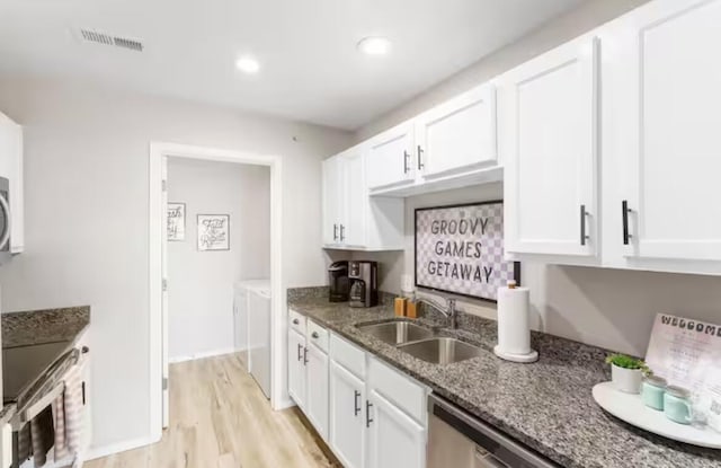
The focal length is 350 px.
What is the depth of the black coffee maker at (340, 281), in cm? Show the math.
Edge pixels: (338, 260), (339, 302)
True span ≈ 35.5 cm
Apparent span = √((339 − 338)² + (302 − 260)²) = 42 px
Depth = focal length × true span / apparent span = 350 × 35.5 / 42 = 295.8 cm
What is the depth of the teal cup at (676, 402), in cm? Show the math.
Edge pixels: (677, 386), (677, 423)
True span ≈ 10.6 cm
Apparent span = 423 − 386 = 37 px
Depth = focal length × true span / apparent span = 350 × 10.6 / 37 = 100.3 cm
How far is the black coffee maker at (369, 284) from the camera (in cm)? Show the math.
Edge pixels: (366, 260), (366, 306)
True span ≈ 37.8 cm
Apparent span = 306 − 260 = 46 px
Depth = focal length × true span / apparent span = 350 × 37.8 / 46 = 287.6 cm
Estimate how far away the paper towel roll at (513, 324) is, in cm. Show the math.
Edge pixels: (515, 286), (515, 354)
True span ≈ 31.2 cm
Apparent span = 354 − 286 = 68 px
Depth = focal length × true span / apparent span = 350 × 31.2 / 68 = 160.6 cm
